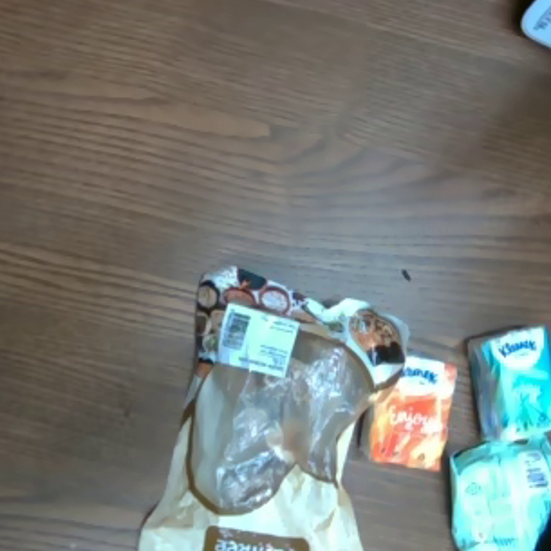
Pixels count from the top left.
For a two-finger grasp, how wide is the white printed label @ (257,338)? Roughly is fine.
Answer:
~5 cm
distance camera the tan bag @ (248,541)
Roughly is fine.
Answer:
~37 cm
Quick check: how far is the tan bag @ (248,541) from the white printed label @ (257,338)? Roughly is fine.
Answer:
~13 cm
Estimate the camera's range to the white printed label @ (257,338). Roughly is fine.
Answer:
~38 cm
